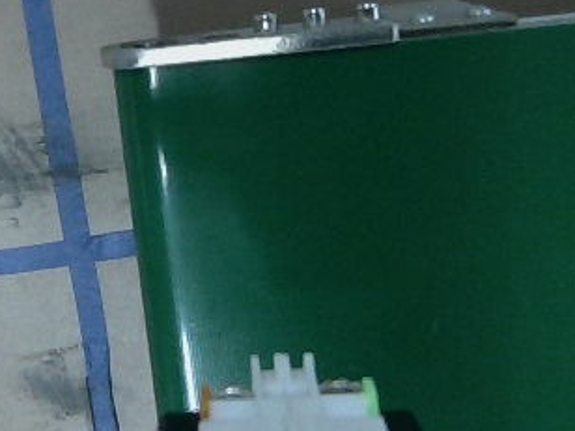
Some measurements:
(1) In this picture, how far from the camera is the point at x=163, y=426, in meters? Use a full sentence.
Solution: The camera sees the point at x=163, y=426 at a depth of 0.153 m.
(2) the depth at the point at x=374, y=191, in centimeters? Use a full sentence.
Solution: The point at x=374, y=191 lies at roughly 25.3 cm from the camera.
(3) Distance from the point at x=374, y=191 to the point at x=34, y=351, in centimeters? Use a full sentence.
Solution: The vector from the point at x=34, y=351 to the point at x=374, y=191 has a length of 15.7 cm.
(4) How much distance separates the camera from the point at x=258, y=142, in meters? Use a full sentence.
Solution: The point at x=258, y=142 has a depth from the camera of 0.245 m.
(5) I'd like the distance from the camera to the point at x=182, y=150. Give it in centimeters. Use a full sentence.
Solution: The distance between the lens and the point at x=182, y=150 is 24.3 cm.
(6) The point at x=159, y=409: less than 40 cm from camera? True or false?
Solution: True.
